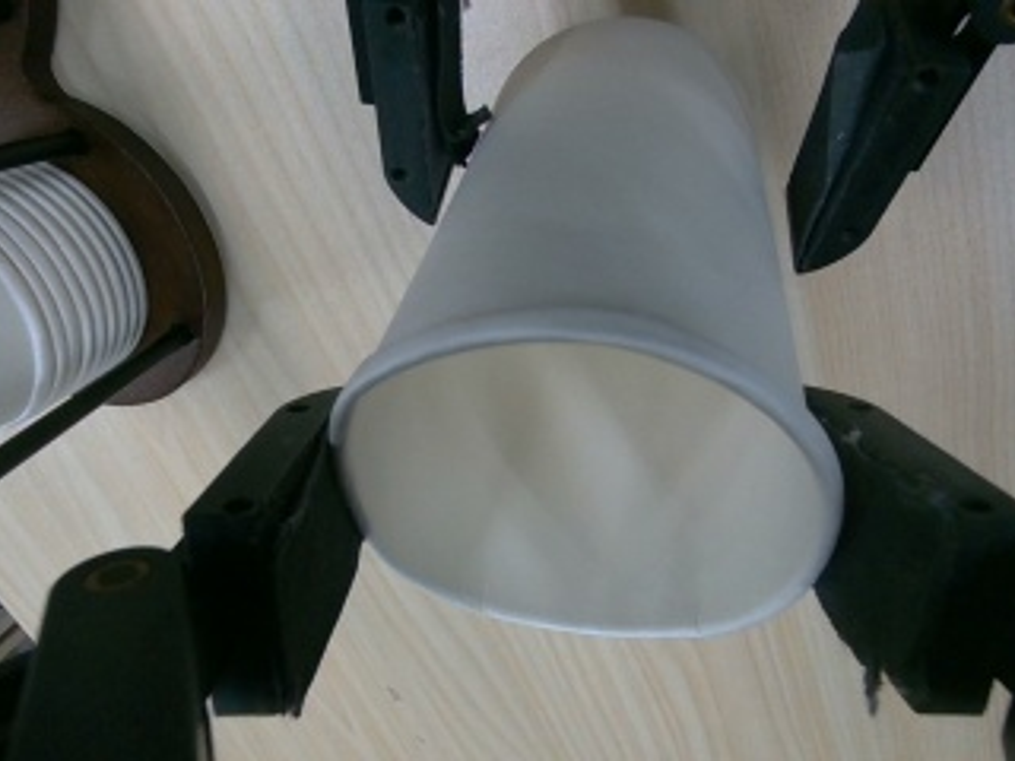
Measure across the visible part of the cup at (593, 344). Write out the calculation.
Physical size ≈ 5.3 cm
Opposite edges: (333, 411), (781, 296)
Size in the image = √((781 - 333)² + (411 - 296)²) = 463 px
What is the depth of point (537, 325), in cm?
6.4
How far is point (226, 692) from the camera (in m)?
0.07
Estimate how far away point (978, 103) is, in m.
0.16
